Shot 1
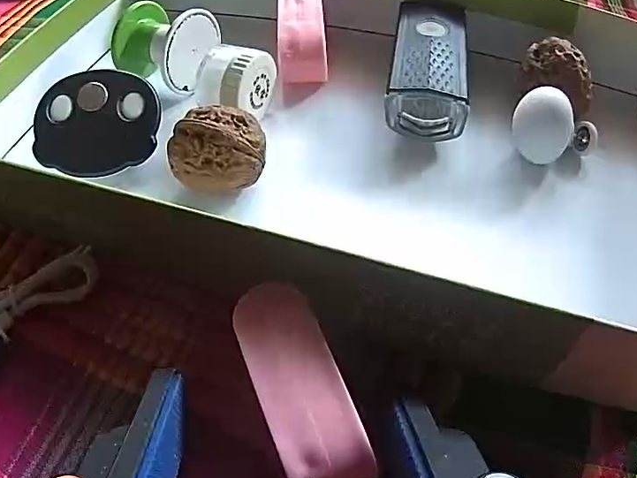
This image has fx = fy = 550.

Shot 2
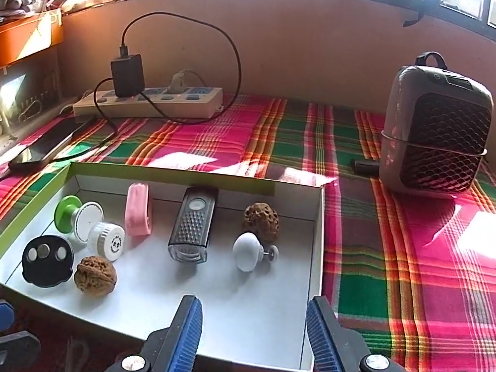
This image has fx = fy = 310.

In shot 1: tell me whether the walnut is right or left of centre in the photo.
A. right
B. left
B
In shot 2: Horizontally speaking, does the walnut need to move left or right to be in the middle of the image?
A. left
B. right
B
